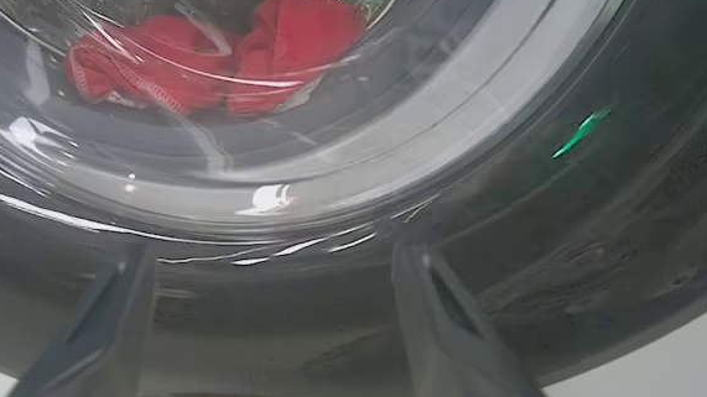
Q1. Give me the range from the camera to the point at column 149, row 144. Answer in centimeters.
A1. Roughly 31.6 centimeters from the viewpoint.

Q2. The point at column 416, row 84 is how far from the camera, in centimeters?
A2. It's 33.8 centimeters away.

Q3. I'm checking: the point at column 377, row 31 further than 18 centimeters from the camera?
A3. Yes

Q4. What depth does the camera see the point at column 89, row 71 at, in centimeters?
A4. That's 31.9 centimeters.

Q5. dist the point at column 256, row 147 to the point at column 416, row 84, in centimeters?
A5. About 9.4 centimeters, straight-line.

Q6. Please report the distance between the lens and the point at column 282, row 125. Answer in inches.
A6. It's 13.4 inches away.

